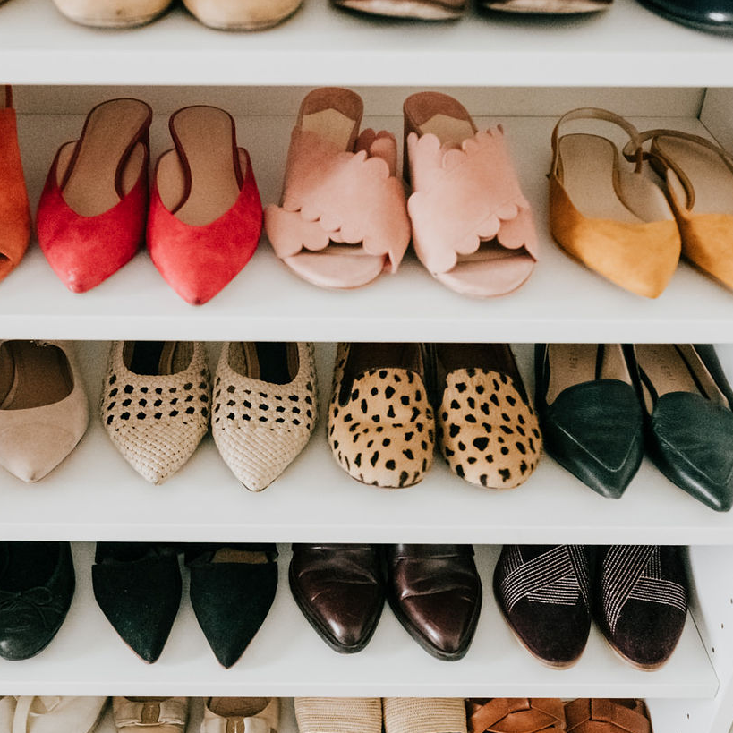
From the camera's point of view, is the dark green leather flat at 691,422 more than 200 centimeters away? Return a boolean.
false
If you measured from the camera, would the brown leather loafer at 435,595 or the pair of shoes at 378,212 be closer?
The pair of shoes is closest.
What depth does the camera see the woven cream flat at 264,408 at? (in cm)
112.7 centimeters.
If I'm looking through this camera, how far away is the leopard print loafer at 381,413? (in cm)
Depth: 110.9 centimeters.
